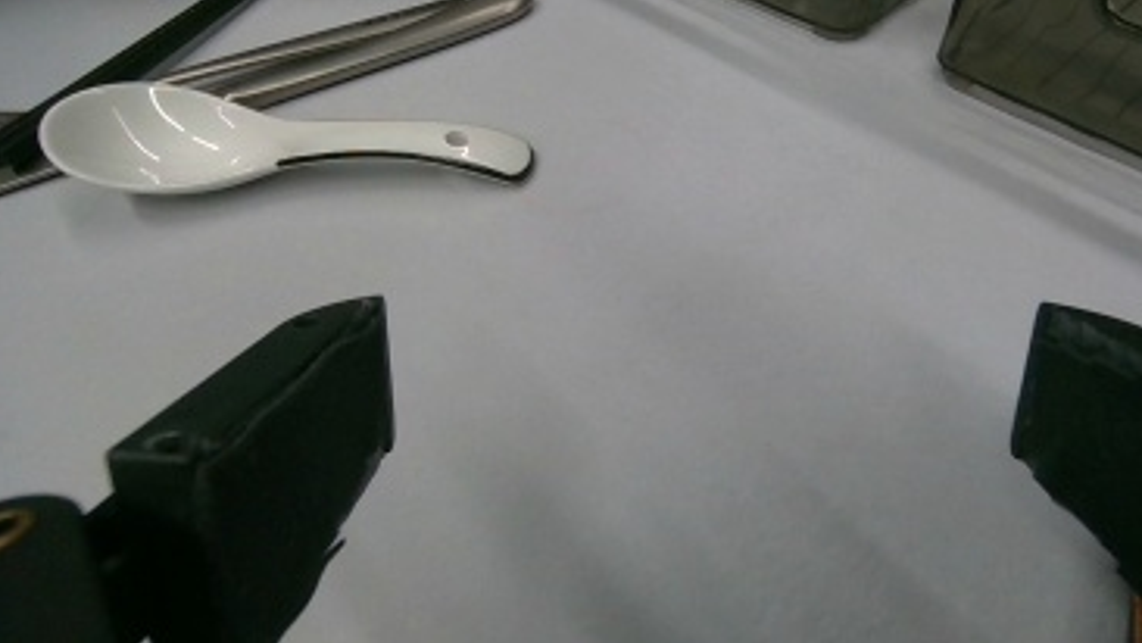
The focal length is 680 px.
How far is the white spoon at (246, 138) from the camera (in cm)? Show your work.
Physical span ≈ 12.8 cm
Edges: (42, 138), (519, 138)
Span in the image = 519 − 42 = 477 px
Depth = focal length × physical span / span in the image = 680 × 12.8 / 477 = 18.2 cm
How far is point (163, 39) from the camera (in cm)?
24.2
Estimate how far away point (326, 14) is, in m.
0.25
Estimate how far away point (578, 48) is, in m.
0.22
